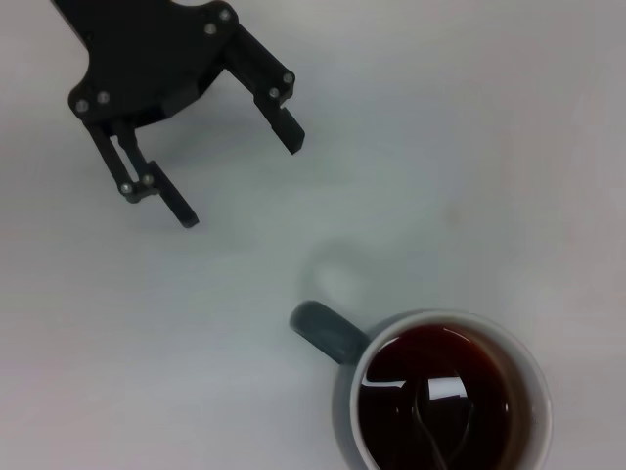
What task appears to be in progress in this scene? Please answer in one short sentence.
The robot appears to be reaching for the mug, possibly to grasp it by its handle.

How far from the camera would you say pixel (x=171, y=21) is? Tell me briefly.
Pixel (x=171, y=21) lies at roughly 0.283 metres from the camera.

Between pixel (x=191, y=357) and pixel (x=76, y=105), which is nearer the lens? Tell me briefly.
Checking pixel (x=76, y=105) against pixel (x=191, y=357), the one with less depth is pixel (x=76, y=105).

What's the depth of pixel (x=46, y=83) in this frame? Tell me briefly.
The distance between the lens and pixel (x=46, y=83) is 0.368 metres.

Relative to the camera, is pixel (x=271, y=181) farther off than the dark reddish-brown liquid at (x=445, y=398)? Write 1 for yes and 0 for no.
1

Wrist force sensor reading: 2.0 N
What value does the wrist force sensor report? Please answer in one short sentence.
The wrist force sensor reports 2.0 N.

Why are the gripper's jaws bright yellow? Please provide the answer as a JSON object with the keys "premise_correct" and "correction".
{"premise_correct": false, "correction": "The gripper's jaws are black, not bright yellow."}

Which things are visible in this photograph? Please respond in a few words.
Black gripper, mug, dark liquid, pale surface

